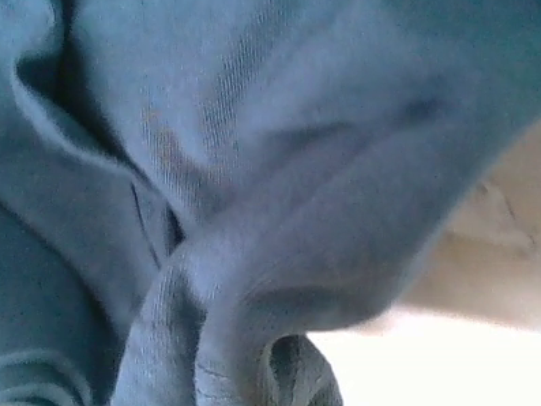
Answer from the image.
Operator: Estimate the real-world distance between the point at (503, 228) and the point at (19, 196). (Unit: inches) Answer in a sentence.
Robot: That's roughly 4.5 inches.
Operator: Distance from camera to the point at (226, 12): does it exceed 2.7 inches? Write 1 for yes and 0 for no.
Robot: 1
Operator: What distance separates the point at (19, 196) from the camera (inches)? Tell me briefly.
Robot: Around 5.5 inches.
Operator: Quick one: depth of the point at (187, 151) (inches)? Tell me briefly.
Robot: Maybe 4.5 inches.
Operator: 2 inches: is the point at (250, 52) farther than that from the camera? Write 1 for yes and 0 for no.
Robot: 1
